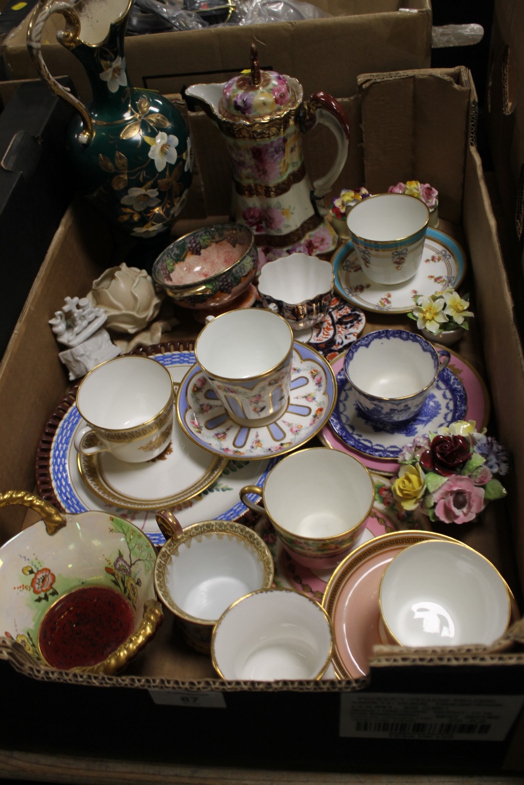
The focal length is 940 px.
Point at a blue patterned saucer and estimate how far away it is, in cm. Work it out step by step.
Location: (400, 433)
Endpoints: (335, 431), (466, 403)
Size in the image = √((466 − 335)² + (431 − 403)²) = 134 px
True size ≈ 10.3 cm
Distance from the camera = focal length × true size ÷ size in the image = 940 × 10.3 ÷ 134 = 72.3 cm
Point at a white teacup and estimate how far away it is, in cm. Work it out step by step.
Location: (207, 572)
Endpoints: (179, 626), (237, 524)
Size in the image = √((237 − 179)² + (626 − 524)²) = 117 px
True size ≈ 8.2 cm
Distance from the camera = focal length × true size ÷ size in the image = 940 × 8.2 ÷ 117 = 65.9 cm
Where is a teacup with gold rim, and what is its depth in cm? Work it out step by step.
Location: (316, 504)
Endpoints: (298, 450), (336, 563)
Size in the image = √((336 − 298)² + (563 − 450)²) = 119 px
True size ≈ 8.7 cm
Distance from the camera = focal length × true size ÷ size in the image = 940 × 8.7 ÷ 119 = 68.7 cm
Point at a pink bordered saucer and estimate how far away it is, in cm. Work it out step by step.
Location: (471, 412)
Endpoints: (324, 445), (484, 384)
Size in the image = √((484 − 324)² + (445 − 384)²) = 171 px
True size ≈ 13.2 cm
Distance from the camera = focal length × true size ÷ size in the image = 940 × 13.2 ÷ 171 = 72.6 cm
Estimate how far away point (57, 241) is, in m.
0.817
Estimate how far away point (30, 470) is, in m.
0.742
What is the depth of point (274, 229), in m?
0.833
